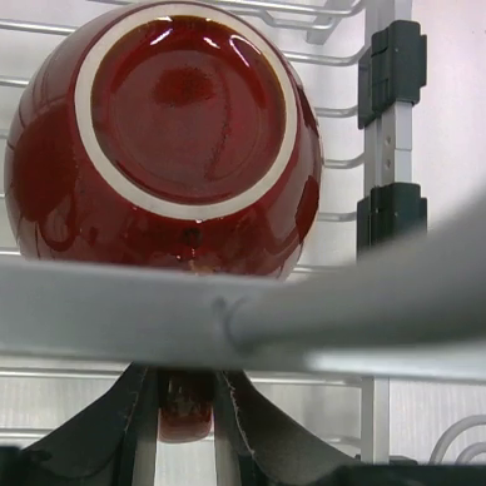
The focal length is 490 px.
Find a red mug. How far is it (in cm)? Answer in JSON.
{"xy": [165, 138], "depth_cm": 11.4}
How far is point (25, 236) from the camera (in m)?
0.135
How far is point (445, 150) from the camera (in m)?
0.266
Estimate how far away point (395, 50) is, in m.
0.174
